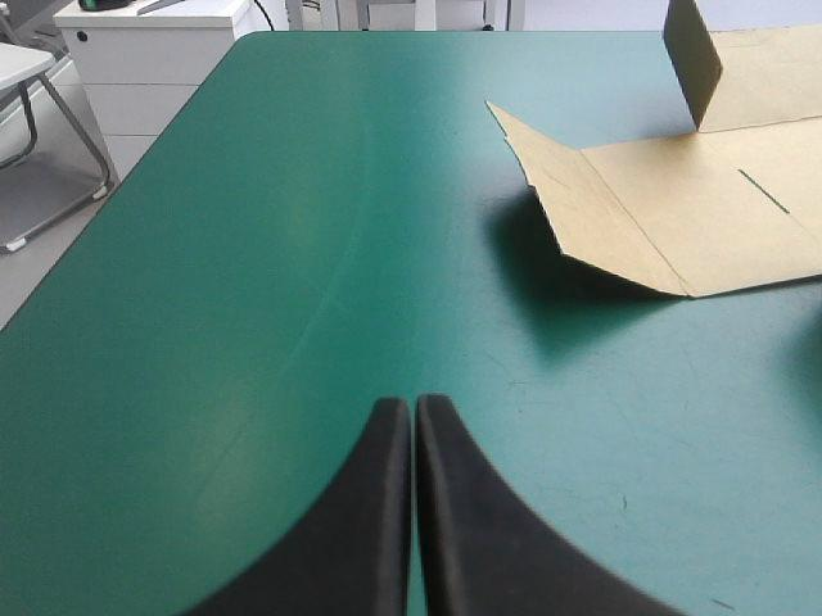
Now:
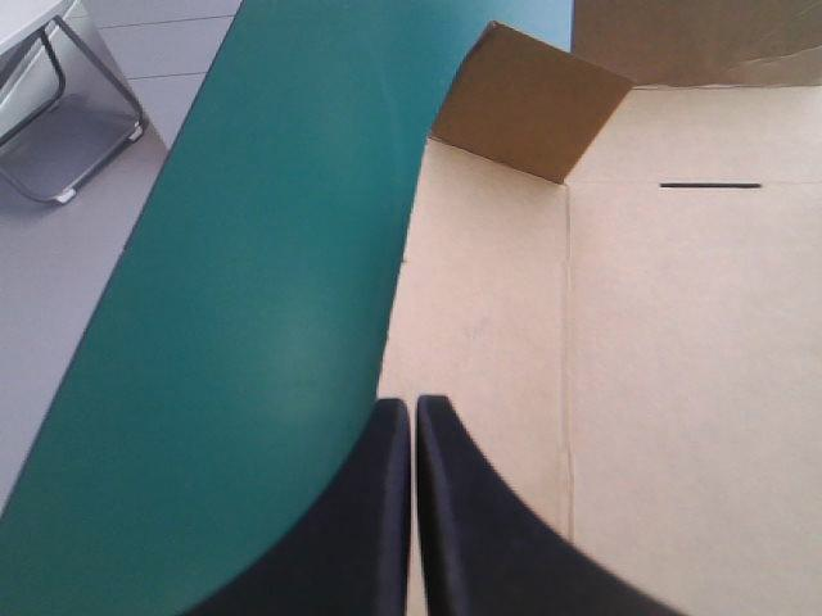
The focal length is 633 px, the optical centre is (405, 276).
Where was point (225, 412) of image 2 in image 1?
[185, 341]
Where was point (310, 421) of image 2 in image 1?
[269, 351]
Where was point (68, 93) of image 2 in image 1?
[37, 150]
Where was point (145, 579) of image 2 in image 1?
[85, 475]
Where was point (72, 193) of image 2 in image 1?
[23, 242]
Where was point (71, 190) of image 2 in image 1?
[22, 239]
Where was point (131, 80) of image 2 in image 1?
[107, 136]
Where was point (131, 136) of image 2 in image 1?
[95, 195]
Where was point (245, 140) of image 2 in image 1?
[230, 137]
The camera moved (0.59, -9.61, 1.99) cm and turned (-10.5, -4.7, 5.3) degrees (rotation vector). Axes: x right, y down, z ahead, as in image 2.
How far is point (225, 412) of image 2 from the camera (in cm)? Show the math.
Match in image 1: (185, 341)
Lens distortion: small
Corrected for the turn = (185, 341) rotated by (10.5, 4.7, -5.3) degrees = (244, 242)
Parallax in y = 242 - 412 = -170 px
Pixels from centre = 242 - 276 = -34 px
Depth = (focal length * move down - pixels from centre * move ahead) / parallax = (633 * (-9.61) - (-34) * 1.99) / (-170) = (-6083.13 - (-67.66)) / (-170) = -6015.47 / (-170) = 35.4 cm
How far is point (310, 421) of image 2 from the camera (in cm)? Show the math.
Match in image 1: (269, 351)
Lens distortion: small
Corrected for the turn = (269, 351) rotated by (10.5, 4.7, -5.3) degrees = (325, 244)
Parallax in y = 244 - 421 = -177 px
Pixels from centre = 244 - 276 = -32 px
Depth = (focal length * move down - pixels from centre * move ahead) / parallax = (633 * (-9.61) - (-32) * 1.99) / (-177) = (-6083.13 - (-63.68)) / (-177) = -6019.45 / (-177) = 34.0 cm
